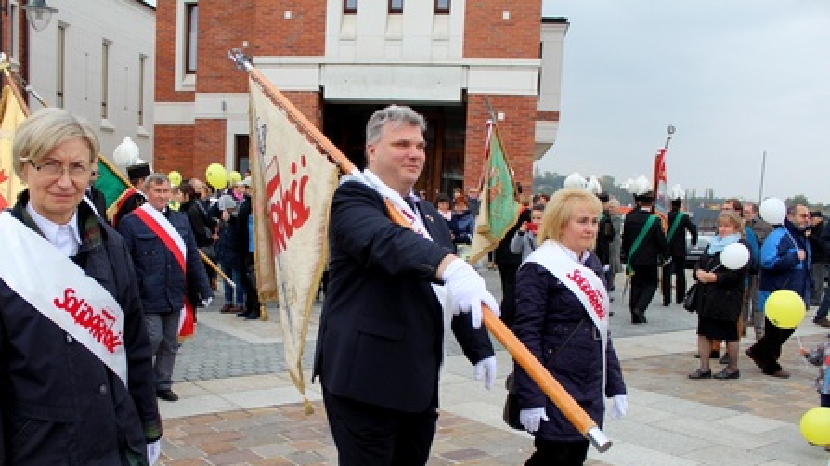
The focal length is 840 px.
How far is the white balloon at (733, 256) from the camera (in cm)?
873.4
